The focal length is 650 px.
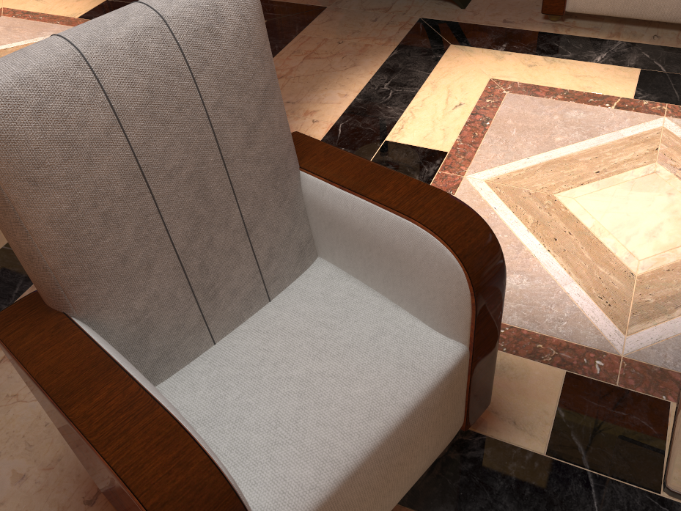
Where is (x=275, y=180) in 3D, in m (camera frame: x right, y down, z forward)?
(-0.13, -0.15, 1.26)

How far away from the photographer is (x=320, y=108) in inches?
102

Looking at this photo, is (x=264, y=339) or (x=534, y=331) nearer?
(x=264, y=339)

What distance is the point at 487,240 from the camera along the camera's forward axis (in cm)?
117

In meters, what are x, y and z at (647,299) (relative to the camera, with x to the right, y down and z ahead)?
(0.83, 0.12, 1.76)

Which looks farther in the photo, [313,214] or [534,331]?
[534,331]

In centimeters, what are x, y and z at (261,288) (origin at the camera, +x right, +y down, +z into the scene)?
(-16, 7, 132)

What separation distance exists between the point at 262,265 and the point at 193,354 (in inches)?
8.5

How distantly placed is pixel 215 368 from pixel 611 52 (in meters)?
2.31

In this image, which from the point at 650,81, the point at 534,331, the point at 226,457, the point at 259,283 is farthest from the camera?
the point at 650,81

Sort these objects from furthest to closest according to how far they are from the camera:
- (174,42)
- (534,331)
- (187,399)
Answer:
(534,331) > (187,399) > (174,42)

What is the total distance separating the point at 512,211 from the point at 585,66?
1.00 m

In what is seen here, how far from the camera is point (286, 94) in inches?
106

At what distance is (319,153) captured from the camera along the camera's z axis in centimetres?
137

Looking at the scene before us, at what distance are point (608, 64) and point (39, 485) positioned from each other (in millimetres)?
2513

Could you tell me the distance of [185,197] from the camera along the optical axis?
1.11 meters

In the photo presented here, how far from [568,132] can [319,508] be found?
1.76m

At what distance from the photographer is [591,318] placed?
172 centimetres

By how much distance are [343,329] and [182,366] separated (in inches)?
12.4

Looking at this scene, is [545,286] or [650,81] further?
[650,81]

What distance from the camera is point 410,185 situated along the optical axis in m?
1.24

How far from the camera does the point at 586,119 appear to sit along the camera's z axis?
94.0 inches

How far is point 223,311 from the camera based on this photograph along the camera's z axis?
127cm
